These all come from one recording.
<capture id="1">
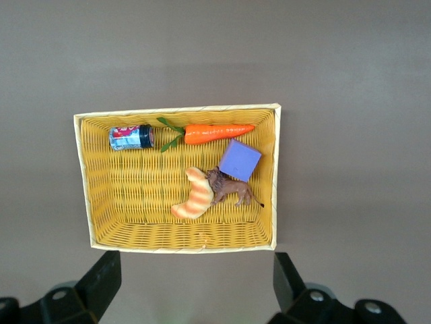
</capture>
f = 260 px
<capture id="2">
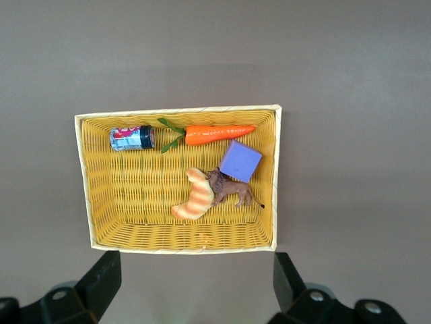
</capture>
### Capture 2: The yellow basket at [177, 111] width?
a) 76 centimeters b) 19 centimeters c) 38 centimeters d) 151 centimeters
c

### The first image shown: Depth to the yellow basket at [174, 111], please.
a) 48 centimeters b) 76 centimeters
a

